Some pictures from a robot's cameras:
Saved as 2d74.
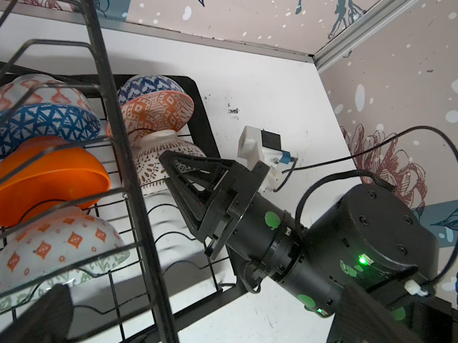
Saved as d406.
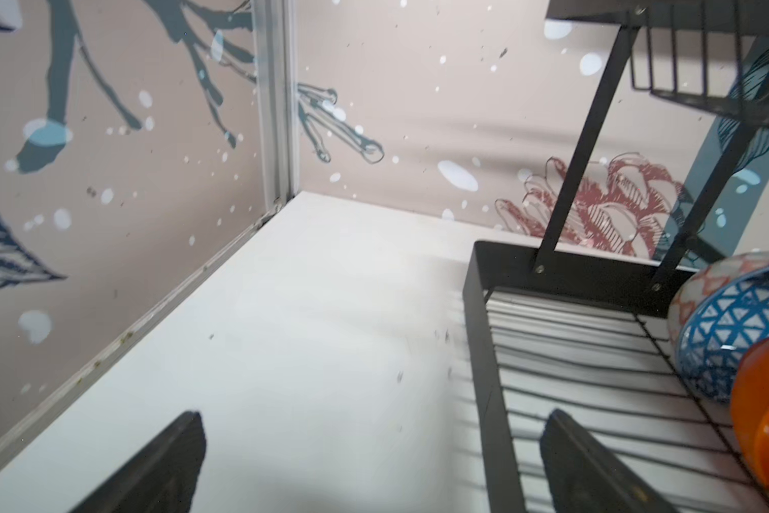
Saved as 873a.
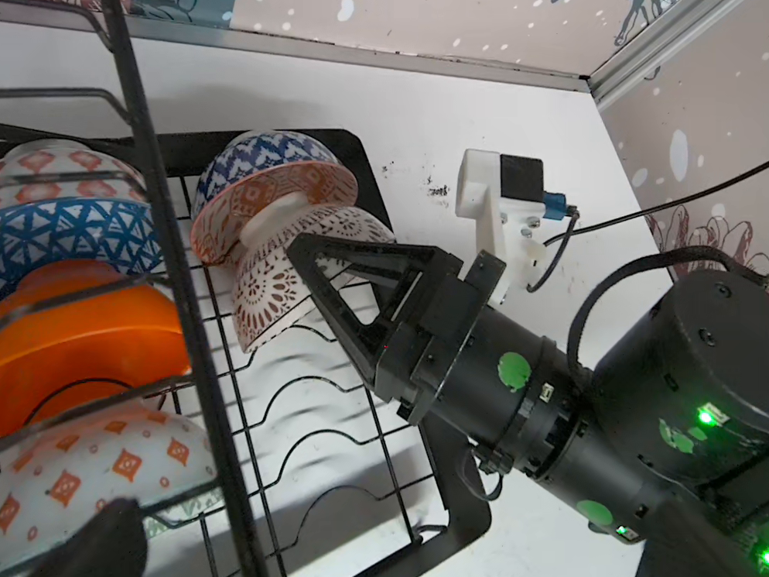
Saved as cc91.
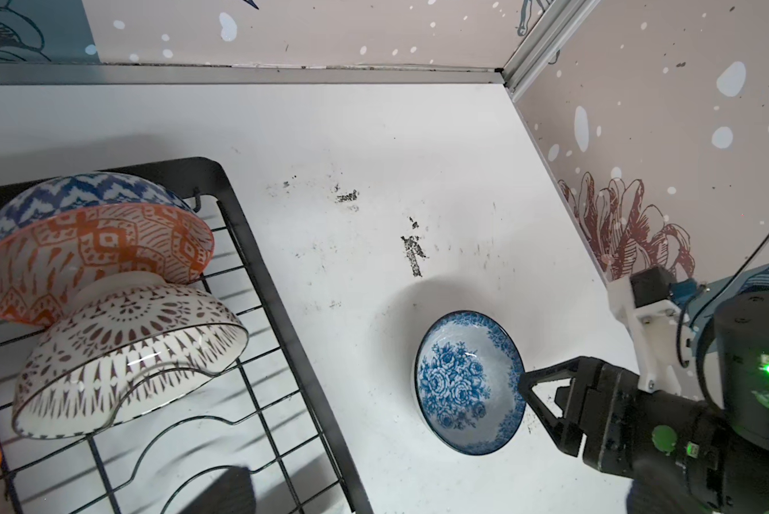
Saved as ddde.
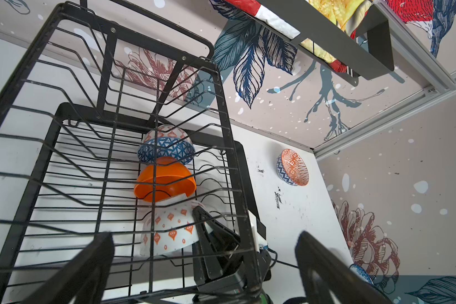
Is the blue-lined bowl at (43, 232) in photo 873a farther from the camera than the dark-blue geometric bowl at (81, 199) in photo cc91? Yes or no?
Yes

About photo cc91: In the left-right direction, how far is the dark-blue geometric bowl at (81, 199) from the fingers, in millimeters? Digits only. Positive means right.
-187

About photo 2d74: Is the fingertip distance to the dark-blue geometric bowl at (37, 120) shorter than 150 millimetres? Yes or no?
No

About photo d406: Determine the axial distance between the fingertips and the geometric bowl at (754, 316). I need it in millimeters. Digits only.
114

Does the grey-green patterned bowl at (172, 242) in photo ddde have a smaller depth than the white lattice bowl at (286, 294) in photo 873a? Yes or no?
Yes

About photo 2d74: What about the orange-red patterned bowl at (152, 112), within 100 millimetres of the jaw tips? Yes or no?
No

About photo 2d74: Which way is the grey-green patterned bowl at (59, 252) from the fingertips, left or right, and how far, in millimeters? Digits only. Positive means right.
-109

